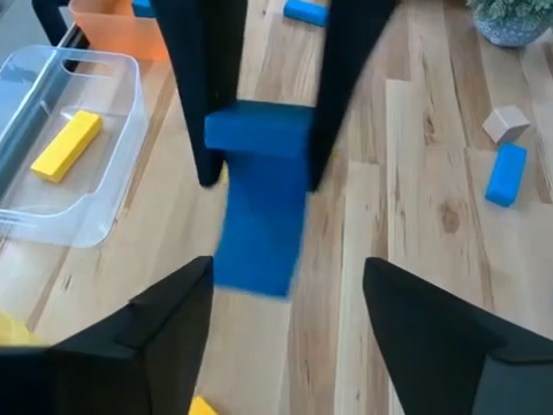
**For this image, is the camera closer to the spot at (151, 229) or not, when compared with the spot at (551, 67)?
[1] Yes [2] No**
[1] Yes

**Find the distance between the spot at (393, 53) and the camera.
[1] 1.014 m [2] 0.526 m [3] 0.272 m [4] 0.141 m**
[2] 0.526 m

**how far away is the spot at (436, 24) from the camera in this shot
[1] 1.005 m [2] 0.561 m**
[2] 0.561 m

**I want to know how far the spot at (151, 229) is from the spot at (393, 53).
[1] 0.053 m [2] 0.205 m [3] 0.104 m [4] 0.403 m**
[4] 0.403 m

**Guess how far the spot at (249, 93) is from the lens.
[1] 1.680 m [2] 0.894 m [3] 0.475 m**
[3] 0.475 m

